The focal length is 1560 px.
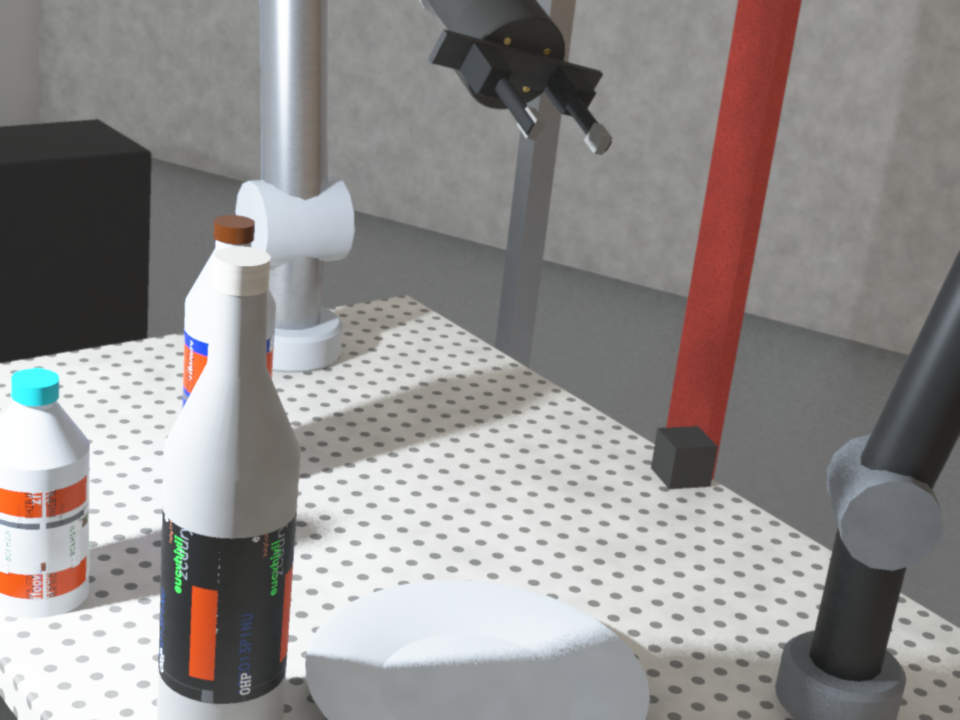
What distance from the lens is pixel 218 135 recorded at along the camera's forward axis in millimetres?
4969

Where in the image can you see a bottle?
(42, 501)

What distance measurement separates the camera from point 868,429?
3.713 metres

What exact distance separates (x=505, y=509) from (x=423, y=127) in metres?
3.498

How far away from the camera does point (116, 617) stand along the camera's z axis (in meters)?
1.038

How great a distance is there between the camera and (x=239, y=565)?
863mm

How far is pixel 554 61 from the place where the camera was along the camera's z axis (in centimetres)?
106.6

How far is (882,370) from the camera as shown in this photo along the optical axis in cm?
406.8

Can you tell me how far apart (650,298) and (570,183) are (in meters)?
0.410

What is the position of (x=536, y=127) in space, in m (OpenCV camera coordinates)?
(0.036, -0.147, 0.988)

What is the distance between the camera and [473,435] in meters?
1.348

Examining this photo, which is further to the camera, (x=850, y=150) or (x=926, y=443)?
(x=850, y=150)

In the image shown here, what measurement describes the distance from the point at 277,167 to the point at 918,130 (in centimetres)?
295.0

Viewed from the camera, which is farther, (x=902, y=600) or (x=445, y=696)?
(x=902, y=600)

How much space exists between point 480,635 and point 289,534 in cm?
22.3

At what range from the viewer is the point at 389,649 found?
1.027 meters

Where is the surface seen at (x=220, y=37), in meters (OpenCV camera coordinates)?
(-0.808, -1.004, 4.848)

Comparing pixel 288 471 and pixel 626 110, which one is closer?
pixel 288 471
